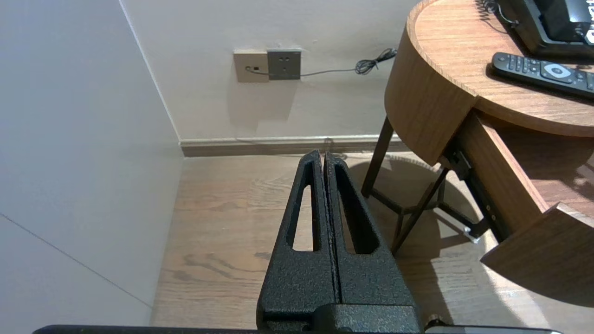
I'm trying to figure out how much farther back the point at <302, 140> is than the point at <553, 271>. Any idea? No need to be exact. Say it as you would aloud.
twenty-nine inches

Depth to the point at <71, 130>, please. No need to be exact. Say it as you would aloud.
twenty inches

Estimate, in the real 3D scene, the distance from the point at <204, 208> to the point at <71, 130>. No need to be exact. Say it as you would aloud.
twenty inches

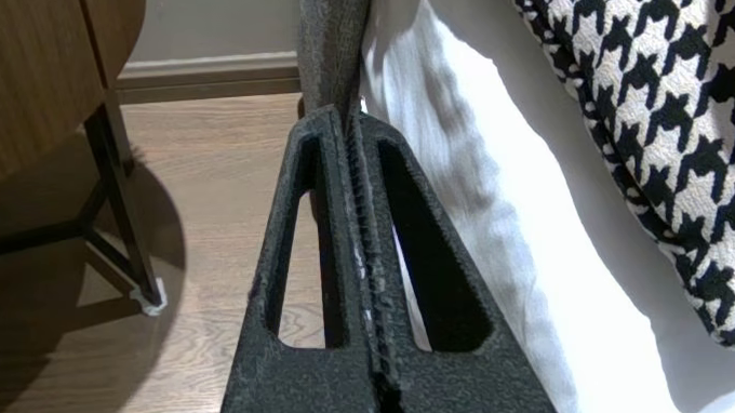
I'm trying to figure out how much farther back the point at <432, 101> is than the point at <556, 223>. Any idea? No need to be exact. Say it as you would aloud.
four inches

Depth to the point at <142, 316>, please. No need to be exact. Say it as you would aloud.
thirty-four inches

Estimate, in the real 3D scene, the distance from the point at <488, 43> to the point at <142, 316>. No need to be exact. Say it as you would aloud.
twenty-five inches

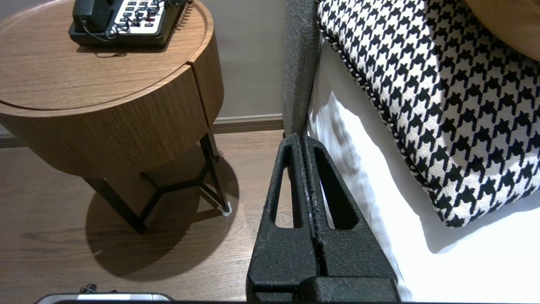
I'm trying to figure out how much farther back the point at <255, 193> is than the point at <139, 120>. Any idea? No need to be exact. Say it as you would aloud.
nineteen inches

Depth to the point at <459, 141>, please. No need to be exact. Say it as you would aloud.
nine inches

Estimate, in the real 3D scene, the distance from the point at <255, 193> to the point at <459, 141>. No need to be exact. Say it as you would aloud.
twenty-nine inches

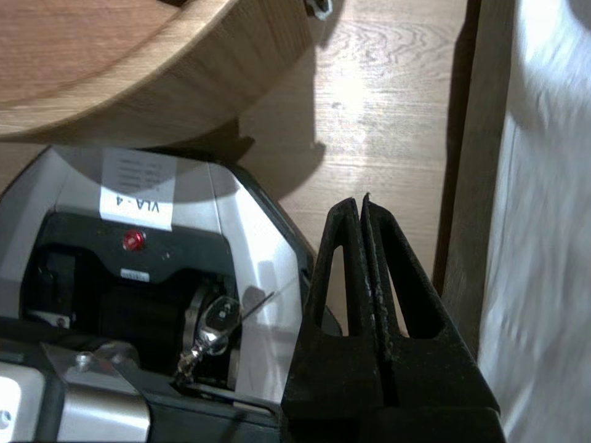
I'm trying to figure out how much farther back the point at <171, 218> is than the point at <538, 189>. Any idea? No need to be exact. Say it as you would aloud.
eight inches

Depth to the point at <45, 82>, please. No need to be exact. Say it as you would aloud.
twelve inches

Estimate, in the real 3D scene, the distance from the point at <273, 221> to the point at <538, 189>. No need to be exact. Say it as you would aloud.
twelve inches

